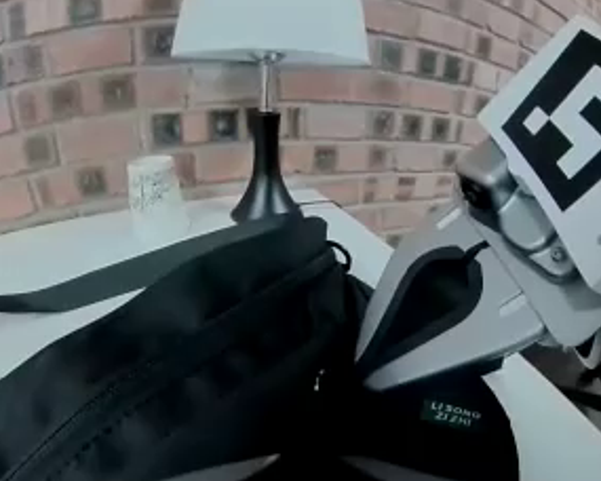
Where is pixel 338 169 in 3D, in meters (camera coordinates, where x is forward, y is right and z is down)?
(0.577, 0.068, -0.128)

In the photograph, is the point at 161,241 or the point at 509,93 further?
the point at 161,241

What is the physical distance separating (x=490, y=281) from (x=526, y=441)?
117 millimetres

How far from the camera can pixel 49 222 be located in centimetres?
42.2

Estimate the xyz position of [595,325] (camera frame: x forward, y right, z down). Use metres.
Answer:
(0.089, 0.109, 0.026)

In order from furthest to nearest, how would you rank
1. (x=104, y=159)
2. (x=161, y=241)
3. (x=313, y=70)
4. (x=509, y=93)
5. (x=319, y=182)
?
(x=319, y=182) > (x=313, y=70) > (x=104, y=159) > (x=161, y=241) > (x=509, y=93)

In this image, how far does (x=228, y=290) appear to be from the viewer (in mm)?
153

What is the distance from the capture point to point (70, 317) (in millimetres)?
229

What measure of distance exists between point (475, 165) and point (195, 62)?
16.84 inches

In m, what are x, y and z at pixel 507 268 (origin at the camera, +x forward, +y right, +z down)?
(0.129, 0.093, 0.010)

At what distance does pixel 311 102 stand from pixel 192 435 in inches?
20.04

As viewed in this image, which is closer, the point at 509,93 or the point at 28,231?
the point at 509,93

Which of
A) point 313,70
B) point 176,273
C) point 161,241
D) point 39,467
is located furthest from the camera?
point 313,70

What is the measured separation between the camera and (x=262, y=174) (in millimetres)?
412

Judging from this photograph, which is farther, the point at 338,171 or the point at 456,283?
the point at 338,171

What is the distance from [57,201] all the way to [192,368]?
45.8 centimetres

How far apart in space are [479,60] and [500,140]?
24.93 inches

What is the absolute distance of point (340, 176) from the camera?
58.3 centimetres

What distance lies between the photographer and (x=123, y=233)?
1.270 ft

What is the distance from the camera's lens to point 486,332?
4.85 inches

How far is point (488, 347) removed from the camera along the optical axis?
11.9 cm

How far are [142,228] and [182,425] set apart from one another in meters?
0.31

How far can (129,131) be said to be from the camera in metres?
0.43
